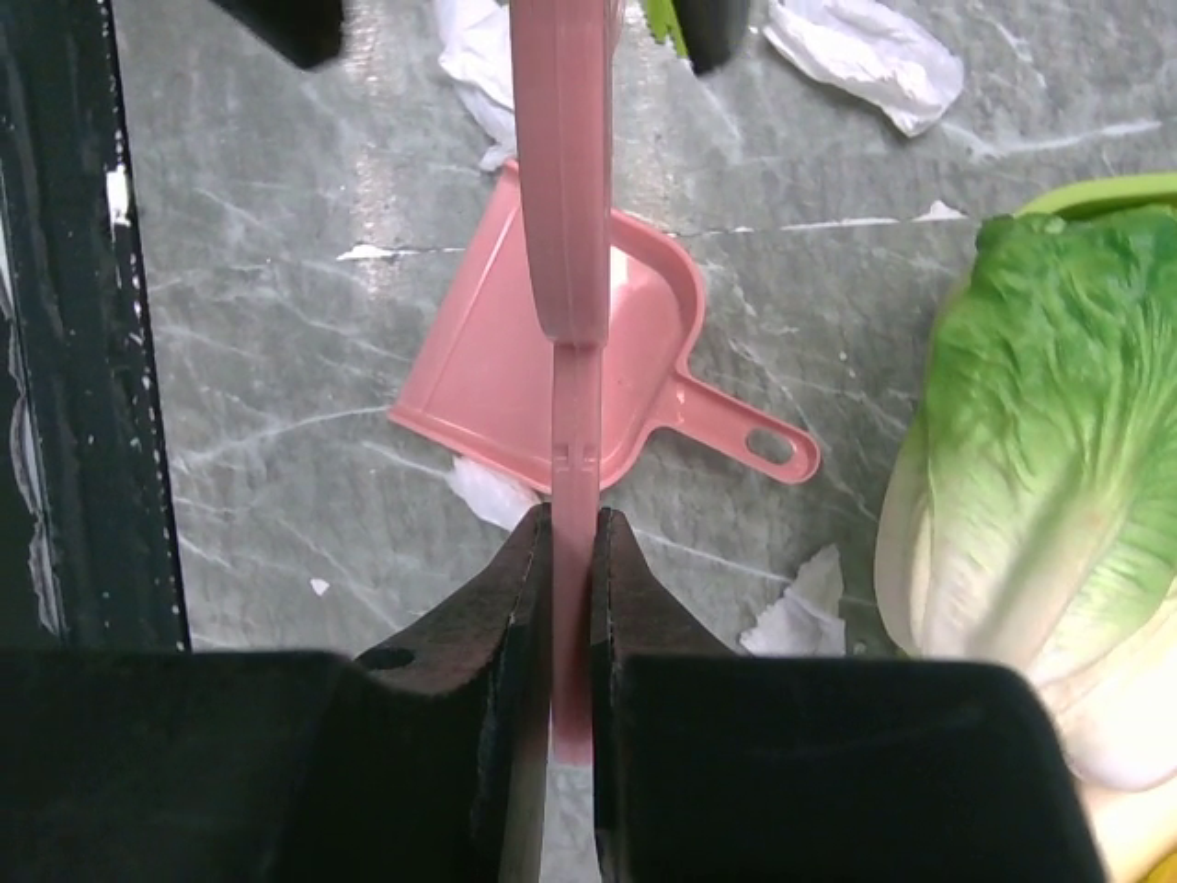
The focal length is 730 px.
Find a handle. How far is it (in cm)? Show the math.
Pixel: (712, 418)
Edges: (664, 395), (817, 468)
Size in the image = sqrt((817 - 664)**2 + (468 - 395)**2) = 170 px
Real size ~ 8.1 cm
Distance = focal length * real size / size in the image = 730 * 8.1 / 170 = 34.8 cm
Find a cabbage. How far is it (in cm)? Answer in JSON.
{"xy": [1027, 550], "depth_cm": 23.9}
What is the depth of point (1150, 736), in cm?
27.3
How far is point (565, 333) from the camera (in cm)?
11.0
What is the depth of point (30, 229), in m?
0.36
